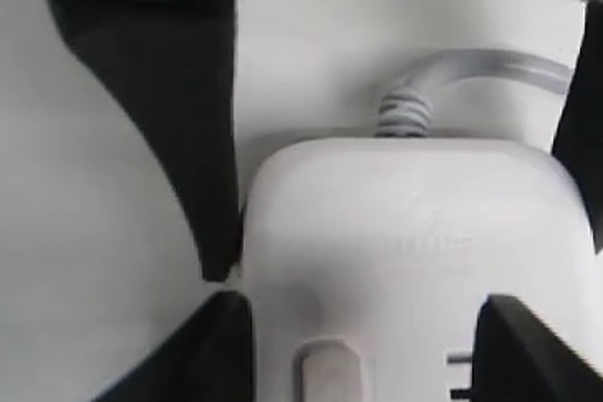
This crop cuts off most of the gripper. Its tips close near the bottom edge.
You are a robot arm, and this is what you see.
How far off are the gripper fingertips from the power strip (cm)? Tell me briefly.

Looks like 4.4 cm.

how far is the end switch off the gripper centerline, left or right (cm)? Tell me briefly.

Around 0.5 cm to the left.

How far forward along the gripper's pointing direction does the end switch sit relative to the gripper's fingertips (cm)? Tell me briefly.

1.9 cm ahead.

